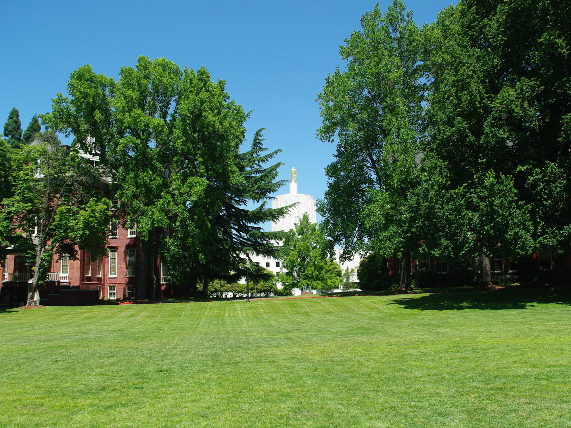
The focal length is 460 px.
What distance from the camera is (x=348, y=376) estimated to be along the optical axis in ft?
30.0

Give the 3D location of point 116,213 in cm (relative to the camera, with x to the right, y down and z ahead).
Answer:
(-1328, -1, 3686)

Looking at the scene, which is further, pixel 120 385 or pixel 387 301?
pixel 387 301

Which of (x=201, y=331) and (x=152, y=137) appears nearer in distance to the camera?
(x=201, y=331)

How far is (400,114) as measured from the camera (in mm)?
30322

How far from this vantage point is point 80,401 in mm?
8027

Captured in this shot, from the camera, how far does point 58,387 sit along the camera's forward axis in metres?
8.99

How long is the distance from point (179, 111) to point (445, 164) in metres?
19.1

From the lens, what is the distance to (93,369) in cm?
1059

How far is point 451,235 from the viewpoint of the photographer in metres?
22.3

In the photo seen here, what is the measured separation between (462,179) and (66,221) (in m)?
26.4

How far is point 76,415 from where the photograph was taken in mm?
7324

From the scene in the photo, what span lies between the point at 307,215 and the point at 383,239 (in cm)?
1961

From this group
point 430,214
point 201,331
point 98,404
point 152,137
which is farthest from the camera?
point 152,137

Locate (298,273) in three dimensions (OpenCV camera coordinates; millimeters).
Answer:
(1339, 6041, 46518)

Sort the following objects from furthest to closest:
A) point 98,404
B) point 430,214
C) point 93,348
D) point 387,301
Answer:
point 387,301 > point 430,214 > point 93,348 > point 98,404

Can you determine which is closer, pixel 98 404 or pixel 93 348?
pixel 98 404

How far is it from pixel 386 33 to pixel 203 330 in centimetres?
2465

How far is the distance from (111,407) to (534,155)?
22.3 metres

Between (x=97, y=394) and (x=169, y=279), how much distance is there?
37407mm

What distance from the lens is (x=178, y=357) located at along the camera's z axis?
39.2ft

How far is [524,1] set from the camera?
73.8ft

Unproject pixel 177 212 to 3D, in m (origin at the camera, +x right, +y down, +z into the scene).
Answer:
(-7.49, -0.12, 32.50)
